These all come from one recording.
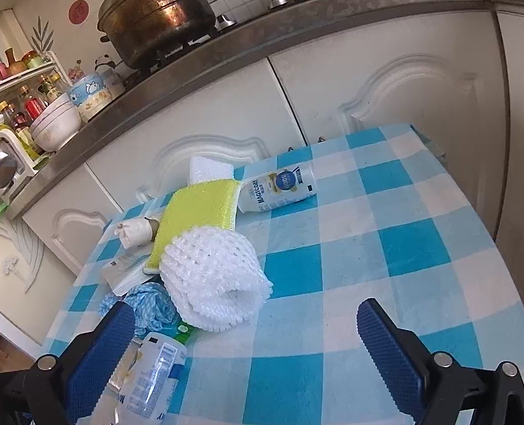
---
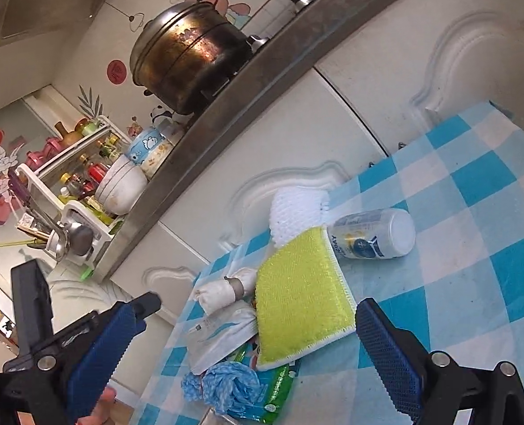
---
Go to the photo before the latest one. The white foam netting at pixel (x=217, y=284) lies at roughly 185 millimeters from the camera.
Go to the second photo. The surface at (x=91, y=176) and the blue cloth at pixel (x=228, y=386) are 745 millimeters apart.
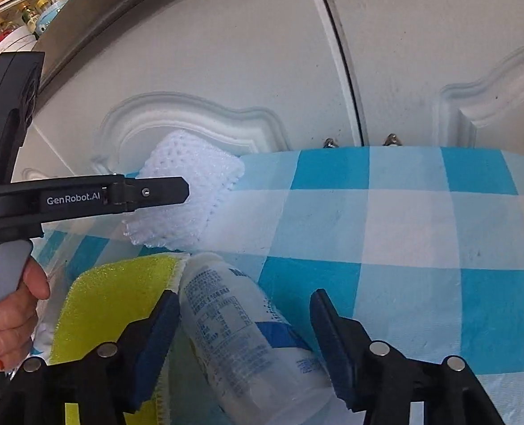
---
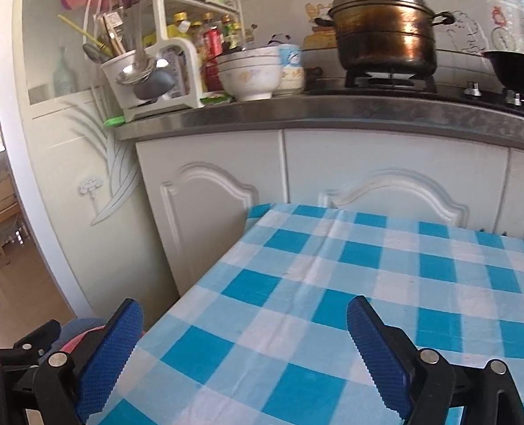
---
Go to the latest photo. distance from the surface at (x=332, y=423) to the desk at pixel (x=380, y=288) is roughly 175 millimeters
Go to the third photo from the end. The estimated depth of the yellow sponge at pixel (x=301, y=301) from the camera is 207 millimeters.
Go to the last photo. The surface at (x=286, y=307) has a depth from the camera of 286 millimeters.
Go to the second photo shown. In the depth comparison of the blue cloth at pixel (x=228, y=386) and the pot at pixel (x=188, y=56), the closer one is the blue cloth.
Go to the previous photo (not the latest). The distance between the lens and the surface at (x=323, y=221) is 166 millimeters.
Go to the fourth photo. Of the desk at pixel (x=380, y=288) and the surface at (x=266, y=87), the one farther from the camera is the surface at (x=266, y=87).
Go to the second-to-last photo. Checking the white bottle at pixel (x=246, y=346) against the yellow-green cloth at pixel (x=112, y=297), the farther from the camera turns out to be the yellow-green cloth.
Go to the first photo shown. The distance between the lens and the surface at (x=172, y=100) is 393 millimeters.
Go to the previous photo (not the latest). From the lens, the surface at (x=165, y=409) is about 86 millimeters away.
